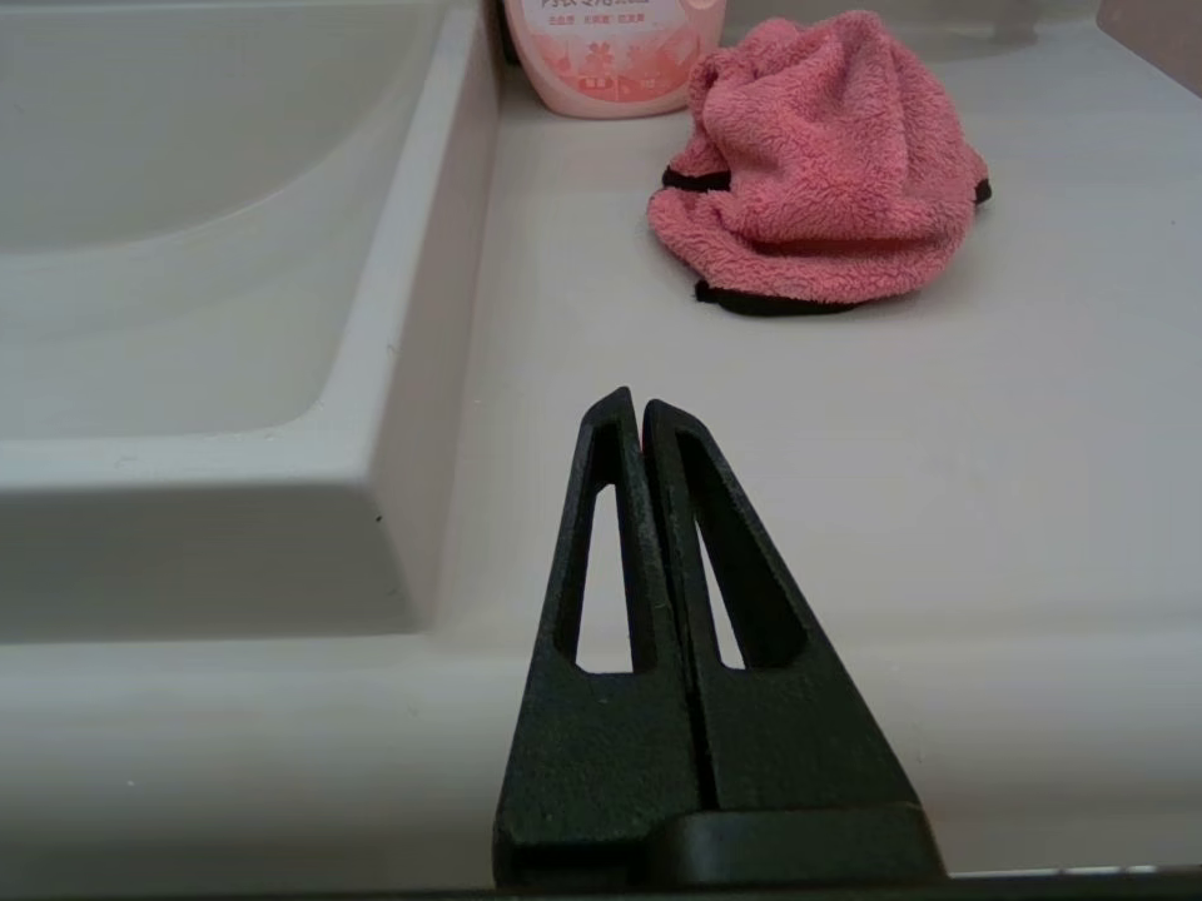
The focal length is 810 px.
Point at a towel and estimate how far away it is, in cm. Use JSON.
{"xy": [818, 164], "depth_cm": 28.3}
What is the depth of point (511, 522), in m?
0.238
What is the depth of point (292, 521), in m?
0.184
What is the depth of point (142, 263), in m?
0.424
